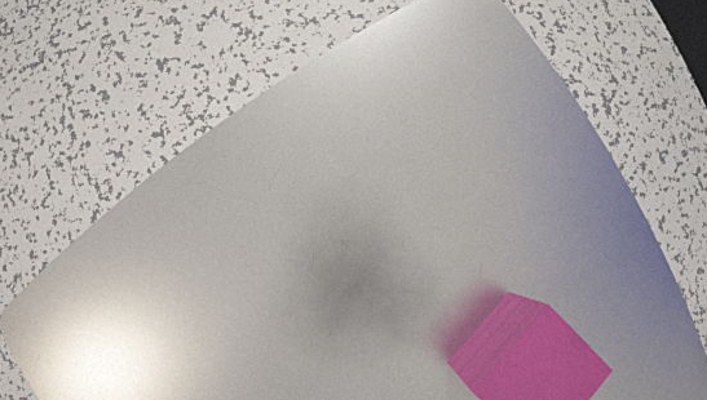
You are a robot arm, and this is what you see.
Operator: Q: distance between point (686, 243) and the block located at (529, 361)? Roughly is fine.
Robot: 14 centimetres.
Operator: Q: distance between point (304, 258) and point (432, 85)? Roughly is fine.
Robot: 10 centimetres.
Operator: Q: distance between point (568, 84) and point (679, 201)? Roughly is fine.
Robot: 9 centimetres.
Operator: Q: distance between point (637, 120) and point (274, 220)? Roughly is fine.
Robot: 20 centimetres.
